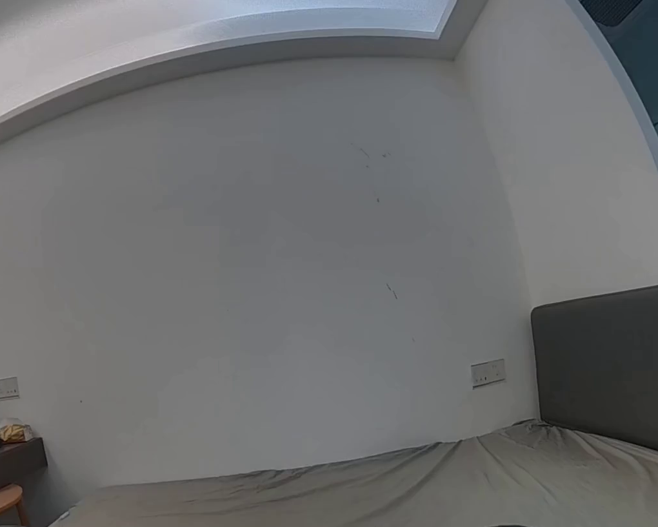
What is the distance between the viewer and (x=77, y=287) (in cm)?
132.1

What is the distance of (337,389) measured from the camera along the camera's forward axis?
54.16 inches

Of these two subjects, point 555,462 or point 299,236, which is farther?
point 299,236

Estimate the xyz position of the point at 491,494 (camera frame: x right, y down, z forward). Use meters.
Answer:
(0.489, 0.603, 0.833)

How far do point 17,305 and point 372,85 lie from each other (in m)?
1.991

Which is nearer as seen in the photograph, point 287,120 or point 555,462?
point 555,462

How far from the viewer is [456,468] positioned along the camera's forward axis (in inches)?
42.17

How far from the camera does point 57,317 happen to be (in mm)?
1278

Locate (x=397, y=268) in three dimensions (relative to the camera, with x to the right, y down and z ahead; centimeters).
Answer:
(28.5, 1.4, 152.4)

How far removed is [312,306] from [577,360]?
3.543 feet

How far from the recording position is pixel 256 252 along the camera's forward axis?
1458 mm

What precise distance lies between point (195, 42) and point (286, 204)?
975 millimetres

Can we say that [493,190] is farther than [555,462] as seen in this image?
Yes

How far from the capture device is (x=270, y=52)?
1.638 m

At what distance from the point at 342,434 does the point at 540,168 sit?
1393mm

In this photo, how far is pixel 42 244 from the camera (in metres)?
1.341

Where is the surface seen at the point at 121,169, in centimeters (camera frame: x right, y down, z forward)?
(-90.4, -47.2, 147.0)

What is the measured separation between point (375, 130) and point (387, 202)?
365 millimetres

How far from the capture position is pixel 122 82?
1.496m

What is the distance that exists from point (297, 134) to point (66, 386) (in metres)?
1.506

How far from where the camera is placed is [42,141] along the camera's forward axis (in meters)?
1.462
